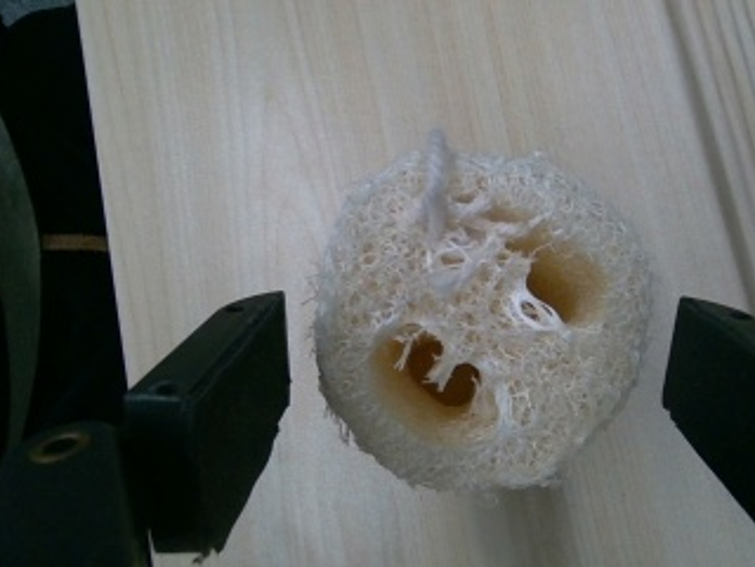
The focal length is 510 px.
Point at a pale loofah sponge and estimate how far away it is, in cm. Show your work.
Position in the image: (484, 298)
Endpoints: (447, 487), (509, 162)
Span in pixels = sqrt((509 - 447)^2 + (487 - 162)^2) = 331 px
Physical span ≈ 5.8 cm
Depth = focal length * physical span / span in pixels = 510 * 5.8 / 331 = 8.9 cm
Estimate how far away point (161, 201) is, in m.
0.184
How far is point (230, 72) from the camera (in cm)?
18.6
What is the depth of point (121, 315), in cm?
18.2
